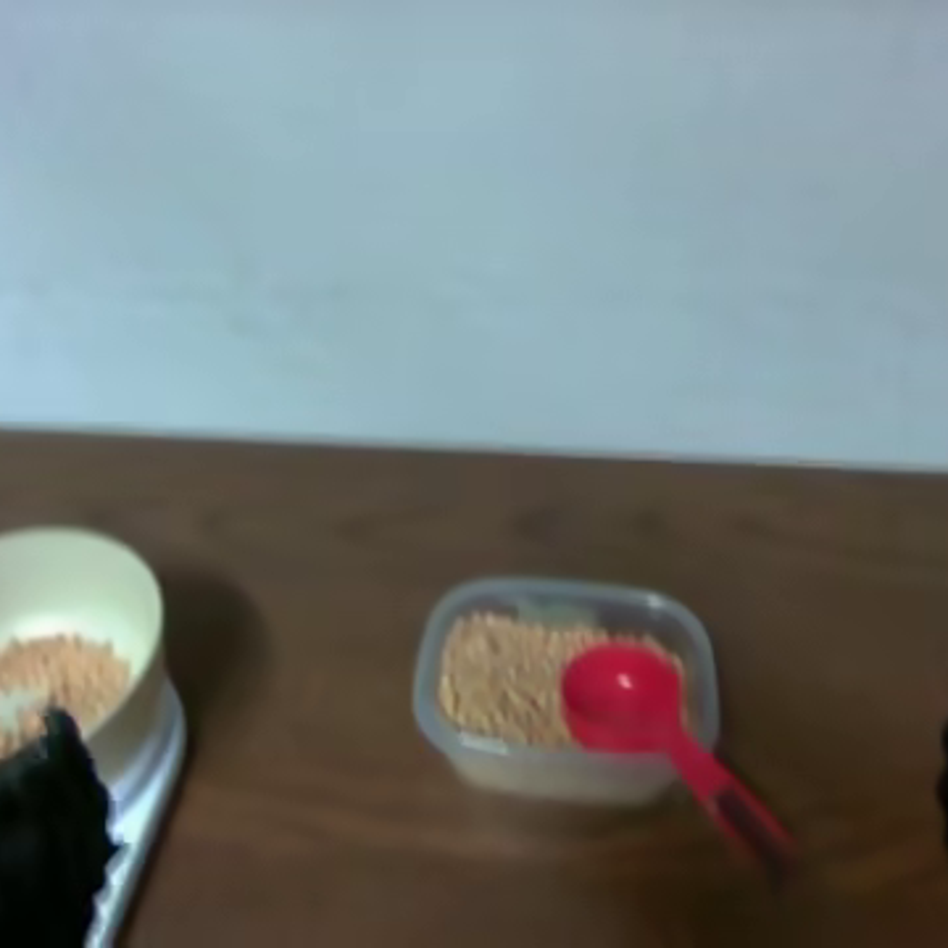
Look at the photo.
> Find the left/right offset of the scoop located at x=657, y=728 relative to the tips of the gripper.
3.1 inches to the right.
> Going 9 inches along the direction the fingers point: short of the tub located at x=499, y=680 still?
Yes.
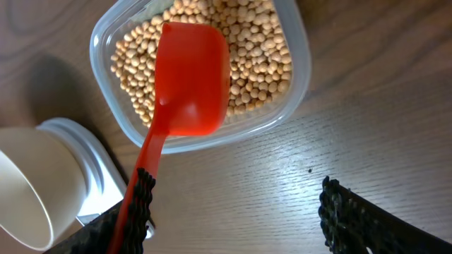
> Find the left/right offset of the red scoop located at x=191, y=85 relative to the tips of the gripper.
0.7 inches to the left.
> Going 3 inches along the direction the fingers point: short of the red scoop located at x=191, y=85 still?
No.
